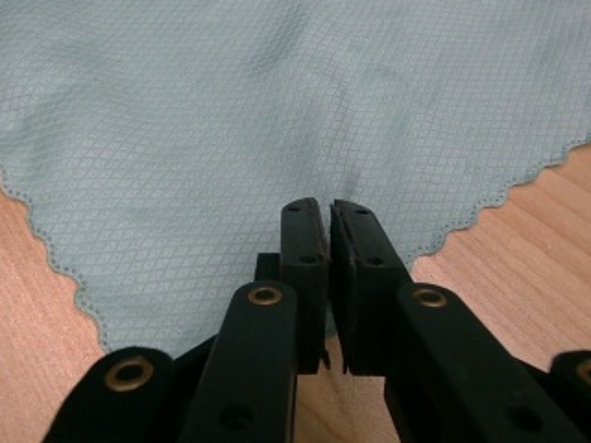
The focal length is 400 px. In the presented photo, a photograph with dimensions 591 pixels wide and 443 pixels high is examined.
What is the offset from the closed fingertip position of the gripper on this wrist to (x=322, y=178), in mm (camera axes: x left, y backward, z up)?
(-1, -13, 22)

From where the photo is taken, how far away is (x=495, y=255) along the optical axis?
0.391 feet

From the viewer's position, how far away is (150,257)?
11.1 centimetres

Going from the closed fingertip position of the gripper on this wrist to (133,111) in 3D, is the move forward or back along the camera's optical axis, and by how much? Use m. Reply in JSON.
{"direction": "forward", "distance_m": 0.018}

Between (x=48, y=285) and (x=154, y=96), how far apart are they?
0.067 metres

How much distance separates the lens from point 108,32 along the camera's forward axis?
0.469ft

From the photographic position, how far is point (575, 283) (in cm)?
11.8

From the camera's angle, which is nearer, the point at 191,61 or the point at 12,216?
the point at 12,216

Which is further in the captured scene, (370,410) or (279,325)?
(370,410)

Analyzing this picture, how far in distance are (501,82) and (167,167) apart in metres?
0.122

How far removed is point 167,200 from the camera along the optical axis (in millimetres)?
119

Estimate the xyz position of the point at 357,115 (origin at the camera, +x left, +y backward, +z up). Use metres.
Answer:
(-0.021, -0.136, 0.036)

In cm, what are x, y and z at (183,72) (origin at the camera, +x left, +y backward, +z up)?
(3.9, -13.8, 5.1)

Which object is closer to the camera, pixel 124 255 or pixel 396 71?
pixel 124 255

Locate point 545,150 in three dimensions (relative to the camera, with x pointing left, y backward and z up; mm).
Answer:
(-84, -136, 24)

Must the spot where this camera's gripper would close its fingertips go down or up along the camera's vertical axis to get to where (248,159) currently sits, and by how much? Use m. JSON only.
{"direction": "up", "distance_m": 0.028}

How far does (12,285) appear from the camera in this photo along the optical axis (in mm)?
106

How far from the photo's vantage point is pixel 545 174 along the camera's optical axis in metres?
0.132

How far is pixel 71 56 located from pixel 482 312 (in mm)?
156

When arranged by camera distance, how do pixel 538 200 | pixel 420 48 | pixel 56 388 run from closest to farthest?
pixel 56 388
pixel 538 200
pixel 420 48

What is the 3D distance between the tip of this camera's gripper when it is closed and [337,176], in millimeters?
27

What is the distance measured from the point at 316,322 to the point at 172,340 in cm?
3.5

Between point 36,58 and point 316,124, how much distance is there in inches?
3.91

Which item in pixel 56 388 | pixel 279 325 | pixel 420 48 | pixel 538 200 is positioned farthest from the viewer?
pixel 420 48

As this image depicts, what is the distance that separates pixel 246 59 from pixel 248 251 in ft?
0.253

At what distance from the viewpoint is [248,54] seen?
14.3cm

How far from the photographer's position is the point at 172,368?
5.9cm
